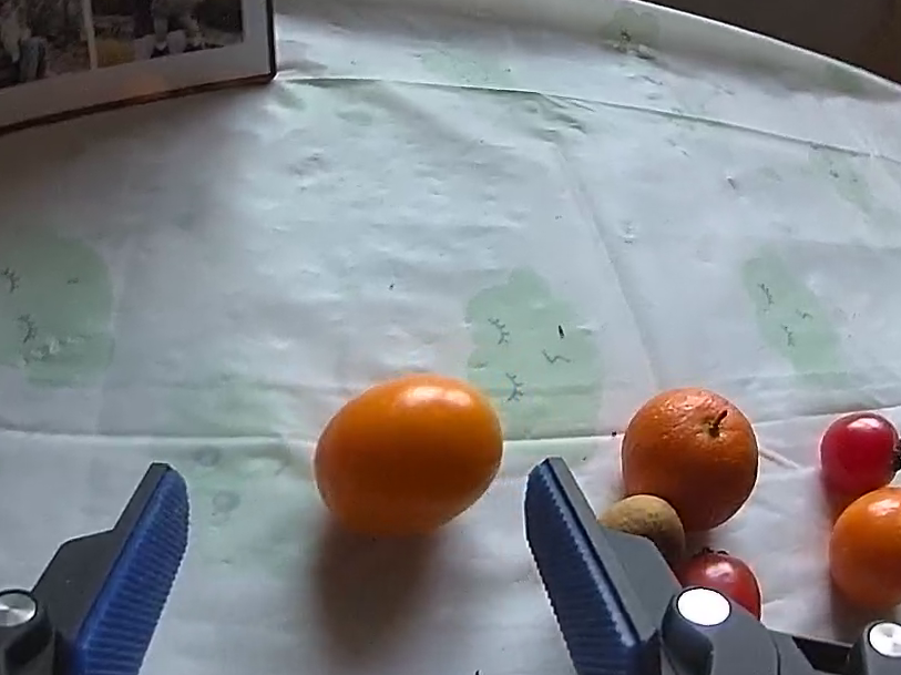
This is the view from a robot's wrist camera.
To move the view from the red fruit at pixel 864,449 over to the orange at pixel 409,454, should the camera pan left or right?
Left
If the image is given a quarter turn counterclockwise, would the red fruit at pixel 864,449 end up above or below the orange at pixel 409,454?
Above
